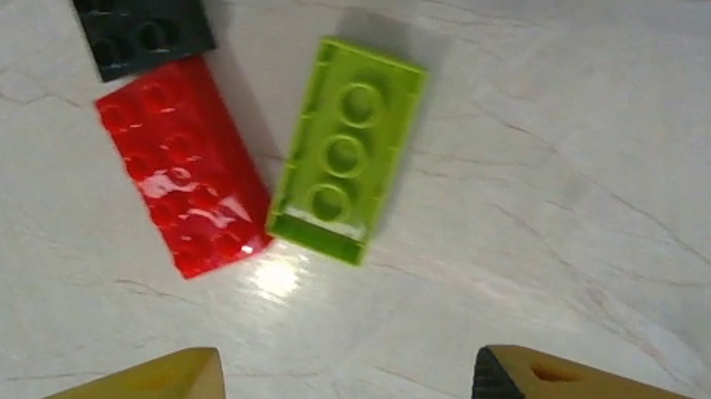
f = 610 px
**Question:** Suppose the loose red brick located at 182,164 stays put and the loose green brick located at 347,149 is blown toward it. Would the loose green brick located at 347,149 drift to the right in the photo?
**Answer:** no

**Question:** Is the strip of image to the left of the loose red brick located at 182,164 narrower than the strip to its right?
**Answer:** yes

